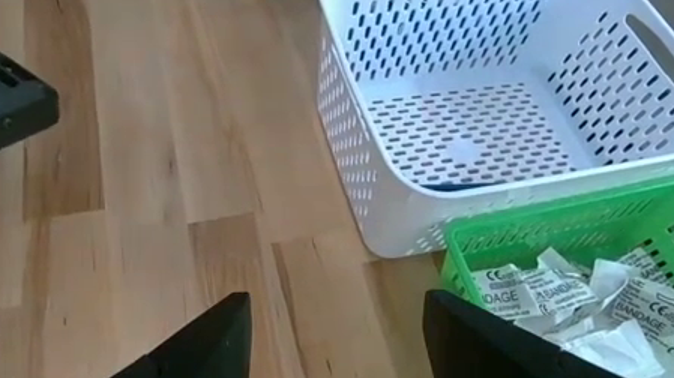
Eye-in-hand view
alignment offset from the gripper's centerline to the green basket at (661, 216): 19.3 cm to the right, 3.5 cm down.
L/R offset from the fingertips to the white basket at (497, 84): 13.5 cm to the right.
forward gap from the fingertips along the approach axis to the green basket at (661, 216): 15.9 cm.
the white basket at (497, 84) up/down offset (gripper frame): 2.7 cm up.
